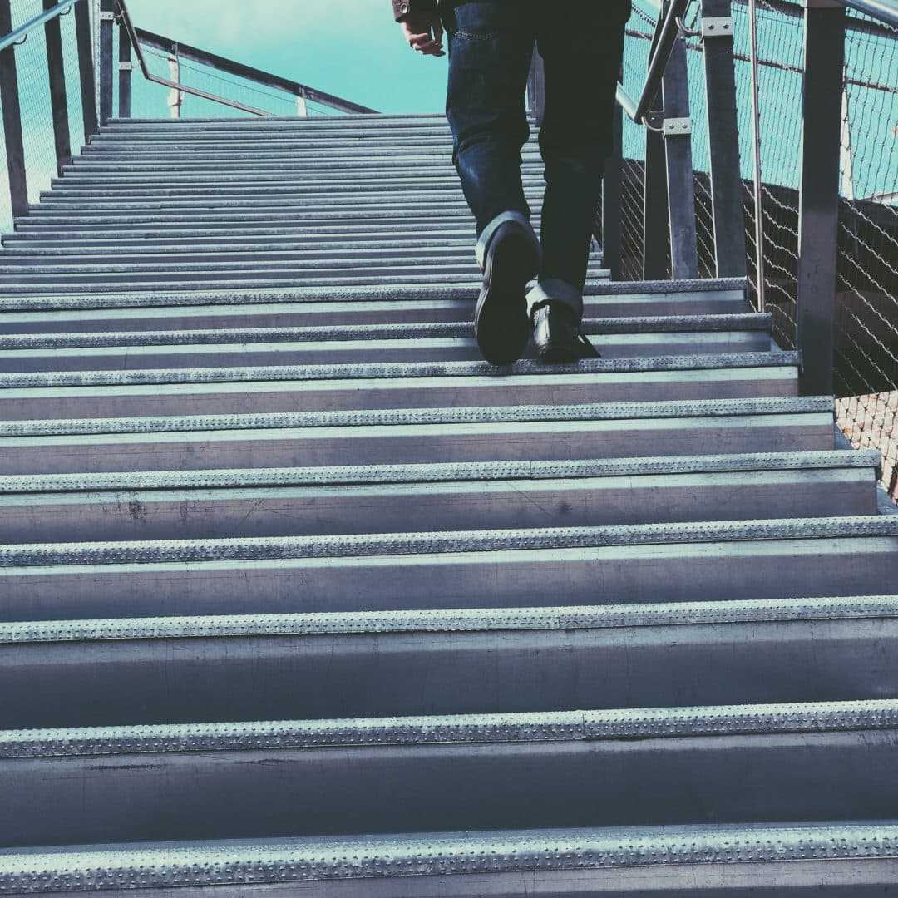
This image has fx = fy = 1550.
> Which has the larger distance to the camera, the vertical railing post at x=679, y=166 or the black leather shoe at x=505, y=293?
the vertical railing post
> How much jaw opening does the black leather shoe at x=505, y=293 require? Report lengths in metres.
0.10 metres
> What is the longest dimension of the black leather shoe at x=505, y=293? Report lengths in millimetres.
305 millimetres
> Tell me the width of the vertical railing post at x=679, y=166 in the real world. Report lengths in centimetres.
7 centimetres
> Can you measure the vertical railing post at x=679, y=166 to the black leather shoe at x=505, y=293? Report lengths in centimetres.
143 centimetres
